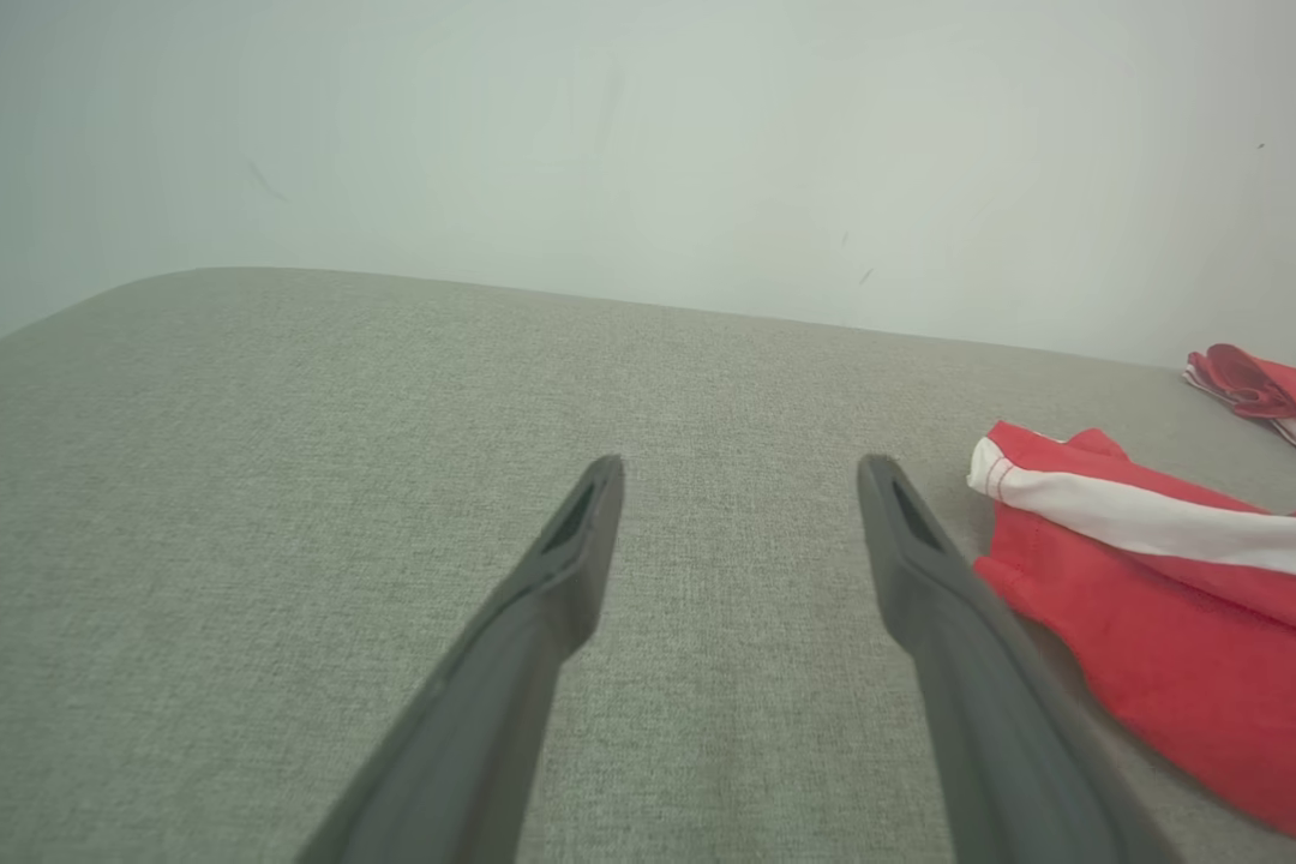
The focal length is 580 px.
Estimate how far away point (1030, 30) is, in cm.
51.2
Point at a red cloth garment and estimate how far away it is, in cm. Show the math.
Position in the image: (1279, 637)
Edges: (1201, 781), (1270, 514)
Size in pixels = sqrt((1270 - 1201)**2 + (781 - 514)**2) = 276 px
Real size ~ 9.4 cm
Distance = focal length * real size / size in pixels = 580 * 9.4 / 276 = 19.8 cm
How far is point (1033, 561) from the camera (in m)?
0.225
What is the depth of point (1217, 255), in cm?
64.0
